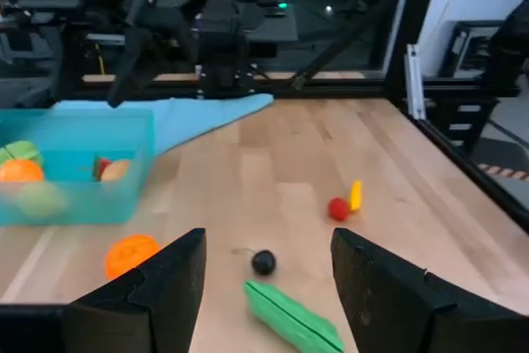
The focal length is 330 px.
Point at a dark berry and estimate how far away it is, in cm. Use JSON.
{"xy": [265, 263], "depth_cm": 31.6}
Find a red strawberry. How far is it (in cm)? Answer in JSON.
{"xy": [338, 208], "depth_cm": 38.4}
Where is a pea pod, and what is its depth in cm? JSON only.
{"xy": [294, 318], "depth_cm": 25.8}
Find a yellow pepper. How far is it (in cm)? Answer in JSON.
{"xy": [356, 194], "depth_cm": 41.2}
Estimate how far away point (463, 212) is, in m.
0.404
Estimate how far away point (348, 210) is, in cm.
38.5
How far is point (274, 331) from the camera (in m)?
0.276
